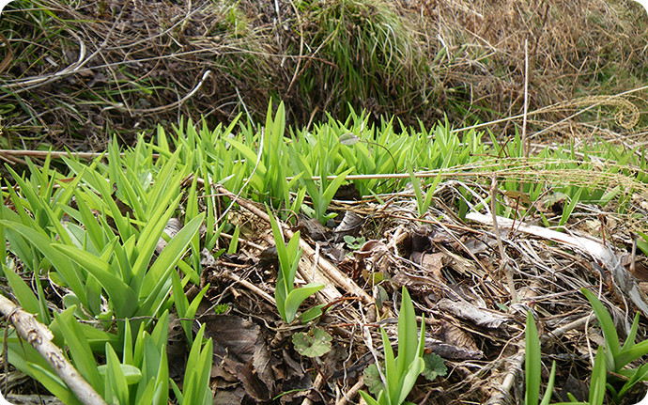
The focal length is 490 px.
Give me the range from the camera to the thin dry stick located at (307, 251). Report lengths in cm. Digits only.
72.7
